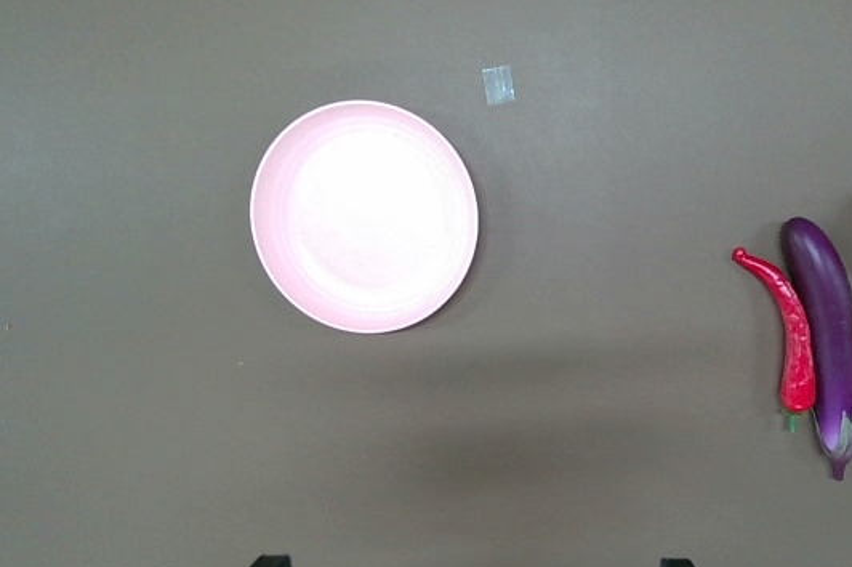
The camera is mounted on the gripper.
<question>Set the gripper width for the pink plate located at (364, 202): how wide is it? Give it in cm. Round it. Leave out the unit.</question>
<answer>20</answer>
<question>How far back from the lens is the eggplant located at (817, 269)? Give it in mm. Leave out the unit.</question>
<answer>531</answer>
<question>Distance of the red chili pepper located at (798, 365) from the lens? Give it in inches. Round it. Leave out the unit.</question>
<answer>22</answer>
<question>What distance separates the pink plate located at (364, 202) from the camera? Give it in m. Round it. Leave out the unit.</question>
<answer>0.55</answer>
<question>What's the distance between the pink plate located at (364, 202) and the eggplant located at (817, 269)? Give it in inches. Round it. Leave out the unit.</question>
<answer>16</answer>
